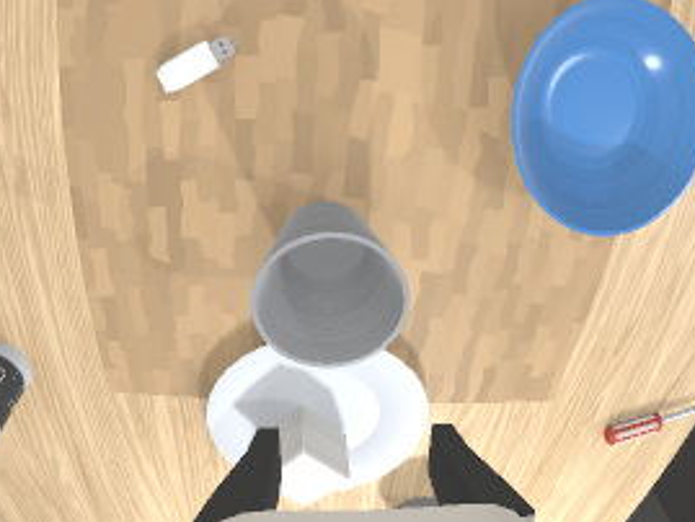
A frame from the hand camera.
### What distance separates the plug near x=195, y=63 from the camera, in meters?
About 0.251 m

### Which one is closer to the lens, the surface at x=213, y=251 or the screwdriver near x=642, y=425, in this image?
The surface at x=213, y=251

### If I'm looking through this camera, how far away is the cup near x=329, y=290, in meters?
About 0.317 m

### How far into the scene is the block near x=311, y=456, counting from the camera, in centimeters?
About 33.2 cm

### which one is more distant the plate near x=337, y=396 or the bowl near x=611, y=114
The plate

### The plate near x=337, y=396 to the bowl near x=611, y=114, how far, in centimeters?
About 28.7 cm

